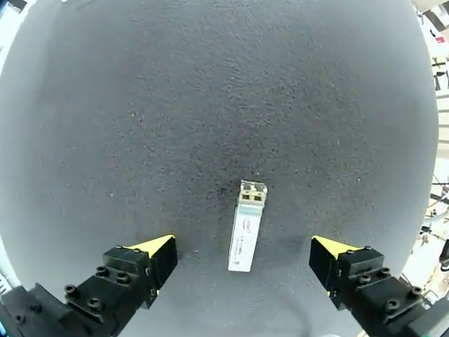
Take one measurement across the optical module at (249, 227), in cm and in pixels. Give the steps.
Real size ≈ 1.4 cm
Opposite edges: (233, 224), (258, 229)
Size in the image = √((258 - 233)² + (229 - 224)²) = 25 px
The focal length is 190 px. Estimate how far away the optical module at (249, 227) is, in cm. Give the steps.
Distance = focal length · real size / size in the image = 190 · 1.4 / 25 = 10.6 cm
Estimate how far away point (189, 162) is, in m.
0.100
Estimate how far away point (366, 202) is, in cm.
11.2
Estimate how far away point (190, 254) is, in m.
0.107
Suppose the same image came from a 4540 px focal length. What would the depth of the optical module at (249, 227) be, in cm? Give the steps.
Distance = focal length · real size / size in the image = 4540 · 1.4 / 25 = 254.2 cm
